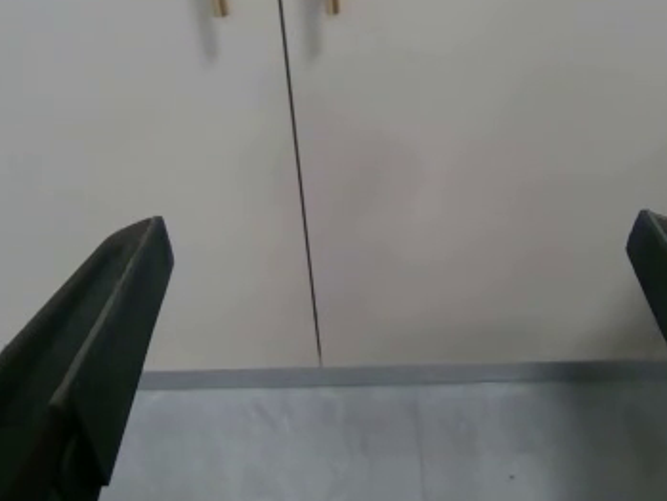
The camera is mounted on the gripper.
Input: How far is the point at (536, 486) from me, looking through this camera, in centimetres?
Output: About 73.3 cm.
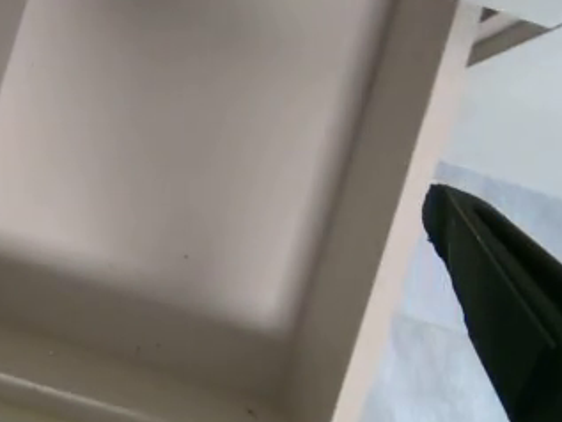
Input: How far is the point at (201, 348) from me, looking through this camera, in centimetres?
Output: About 53.5 cm.
